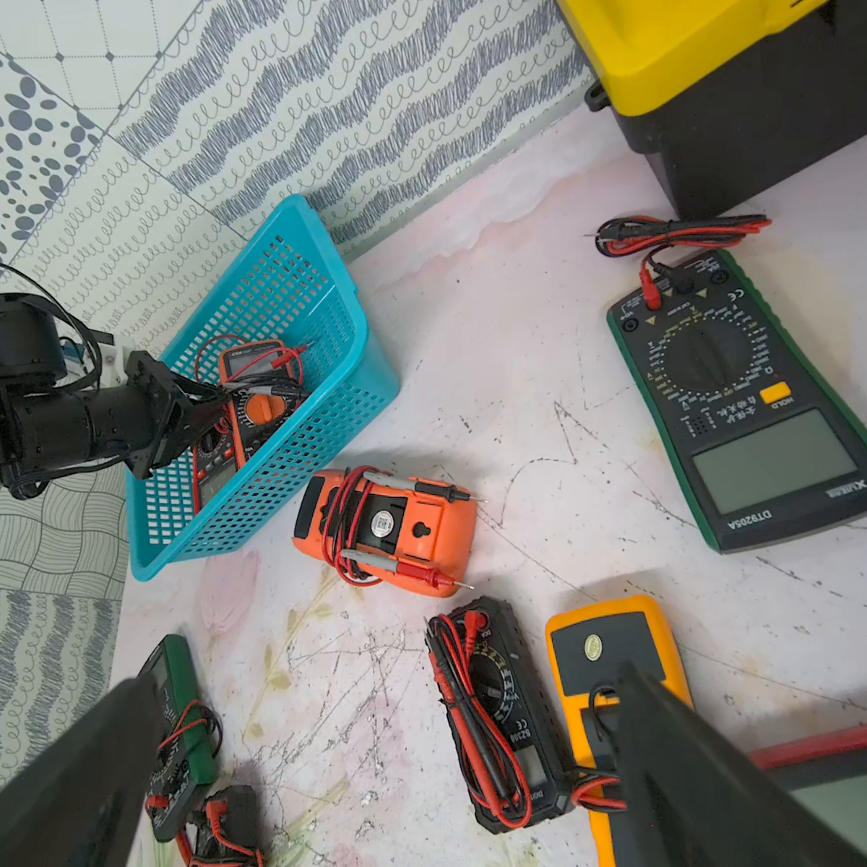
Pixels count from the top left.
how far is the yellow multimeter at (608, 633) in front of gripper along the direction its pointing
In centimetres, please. About 13.9 centimetres along the axis.
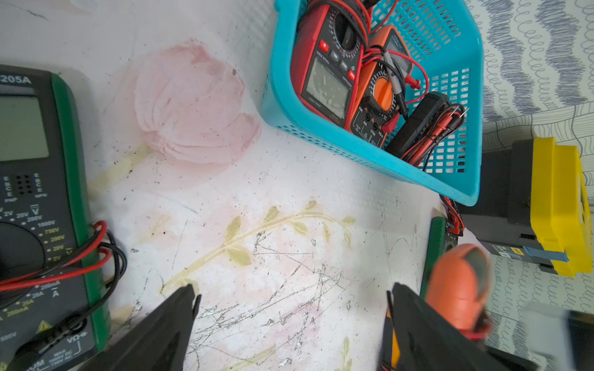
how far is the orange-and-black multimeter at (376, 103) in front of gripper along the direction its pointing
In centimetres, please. About 21.3 centimetres along the axis.
